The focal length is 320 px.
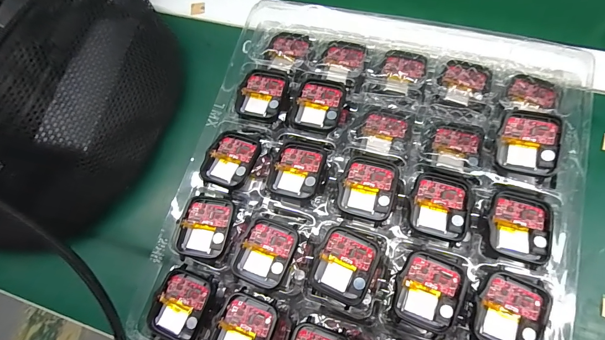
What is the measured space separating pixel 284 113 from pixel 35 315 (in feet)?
3.721

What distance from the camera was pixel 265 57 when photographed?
28.2 cm

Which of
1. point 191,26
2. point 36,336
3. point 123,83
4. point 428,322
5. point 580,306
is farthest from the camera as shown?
point 36,336

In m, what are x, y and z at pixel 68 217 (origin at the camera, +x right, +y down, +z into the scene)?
(-0.189, 0.039, 0.263)

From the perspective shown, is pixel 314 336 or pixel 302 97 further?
pixel 302 97

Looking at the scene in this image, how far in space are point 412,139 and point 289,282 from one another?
136mm

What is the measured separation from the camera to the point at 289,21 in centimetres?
28.5

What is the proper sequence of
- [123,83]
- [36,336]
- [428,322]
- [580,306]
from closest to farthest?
[428,322], [580,306], [123,83], [36,336]

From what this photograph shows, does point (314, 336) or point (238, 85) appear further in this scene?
point (238, 85)

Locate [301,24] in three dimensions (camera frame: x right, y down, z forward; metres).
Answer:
(0.000, -0.127, 0.284)

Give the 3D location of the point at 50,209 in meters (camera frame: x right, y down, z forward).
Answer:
(-0.197, 0.031, 0.254)

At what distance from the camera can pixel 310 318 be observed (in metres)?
0.209

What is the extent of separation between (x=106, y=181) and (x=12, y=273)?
0.115 meters

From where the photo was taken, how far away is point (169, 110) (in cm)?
29.5

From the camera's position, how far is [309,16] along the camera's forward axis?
27.9 cm

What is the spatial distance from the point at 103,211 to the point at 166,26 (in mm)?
173

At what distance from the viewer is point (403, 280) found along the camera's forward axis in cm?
19.3

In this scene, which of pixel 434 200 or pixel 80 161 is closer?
pixel 434 200

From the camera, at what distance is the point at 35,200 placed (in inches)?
9.78

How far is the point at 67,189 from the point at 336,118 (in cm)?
21.7

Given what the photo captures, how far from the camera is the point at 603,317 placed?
21.0 centimetres

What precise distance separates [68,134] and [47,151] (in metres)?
0.019

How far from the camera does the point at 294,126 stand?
0.249 m
